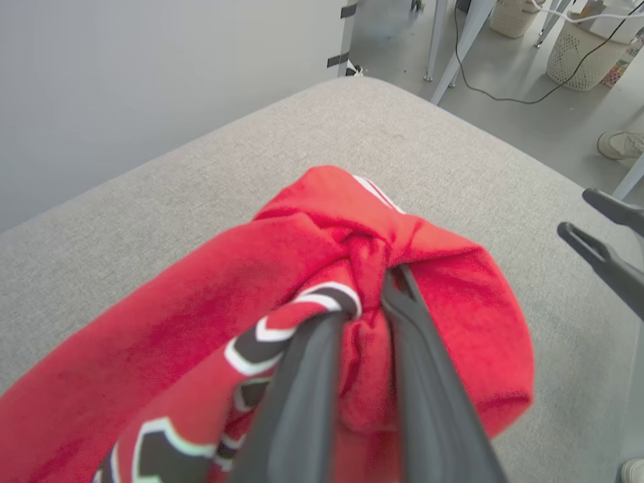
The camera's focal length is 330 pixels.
Is it point 530,437 or the wicker basket @ 578,46 that's closer to the camera? point 530,437
quick check: point 534,81 or point 129,245 closer to cam? point 129,245
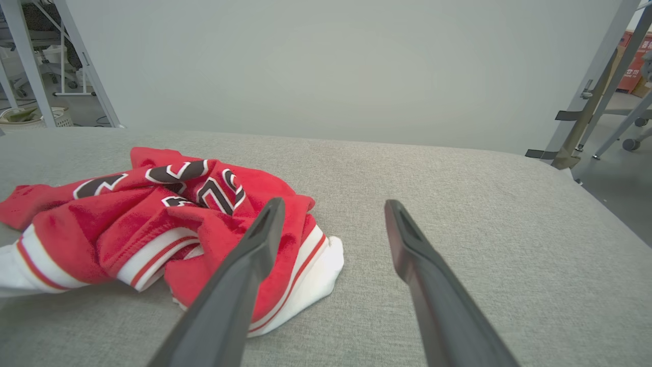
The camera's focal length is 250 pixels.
Is it the garment @ 167,218 or point 254,231 that's closer to the camera? point 254,231
quick check: point 534,177 or point 227,308 closer to cam? point 227,308
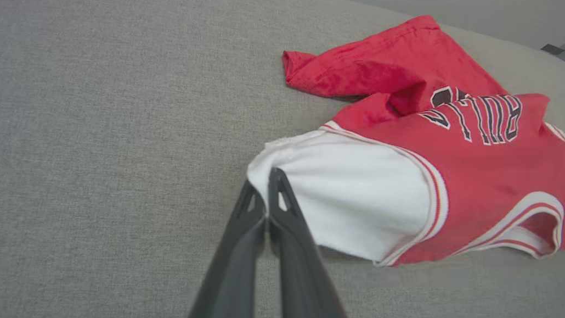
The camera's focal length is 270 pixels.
Is it point 71,110 or point 508,36 that's closer to the camera? point 71,110
quick check: point 508,61 or point 101,201 closer to cam? point 101,201
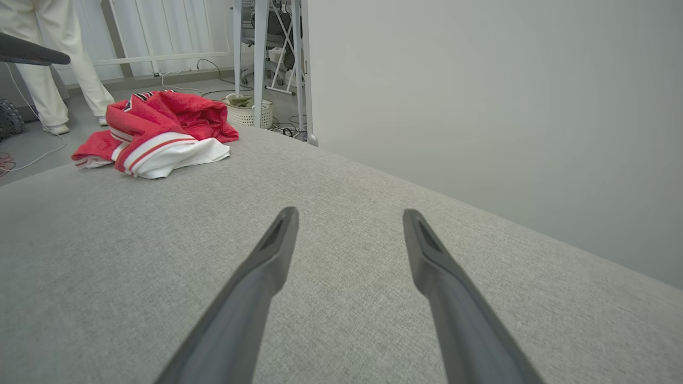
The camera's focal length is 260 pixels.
Is it the garment @ 154,130 or the grey wall @ 480,106 that's closer to the camera? the garment
quick check: point 588,39 or point 98,18 closer to cam? point 588,39
